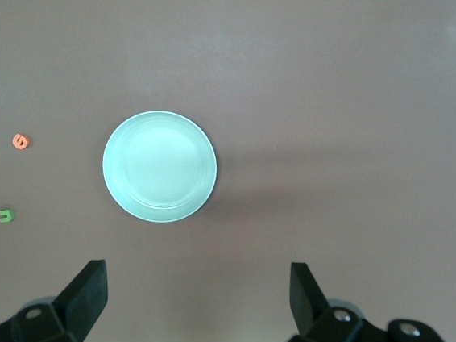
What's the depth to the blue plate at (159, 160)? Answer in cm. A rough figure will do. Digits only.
56

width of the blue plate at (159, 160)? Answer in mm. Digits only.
198

